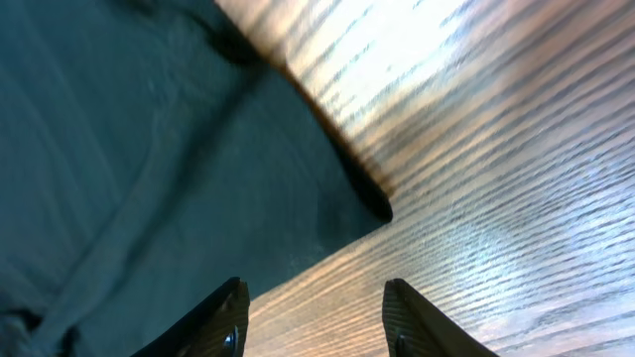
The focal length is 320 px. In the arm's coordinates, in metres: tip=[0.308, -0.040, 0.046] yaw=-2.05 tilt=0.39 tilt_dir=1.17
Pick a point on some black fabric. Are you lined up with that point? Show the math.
Black fabric: at (177, 188)
Where the gripper would land: (362, 207)
Error right in the image ≈ -0.110 m
Error up in the image ≈ -0.014 m (as if seen from straight overhead; perspective puts the point's pixel above the landing spot)
Image right, in the arm's axes = (cos(yaw), sin(yaw)) = (cos(-2.05), sin(-2.05)) = (-0.461, -0.887)
Image up, in the arm's axes = (-sin(yaw), cos(yaw)) = (0.887, -0.461)
Move = error right × image right + error up × image up = -0.110 × (-0.461, -0.887) + (-0.014) × (0.887, -0.461) = (0.038, 0.104) m
New position = tip + move = (0.308, -0.040) + (0.038, 0.104) = (0.346, 0.064) m
Distance to move = √(0.038² + 0.104²) = 0.111 m
Lined up (within 0.02 m)? 0.111 ≥ 0.02, so no
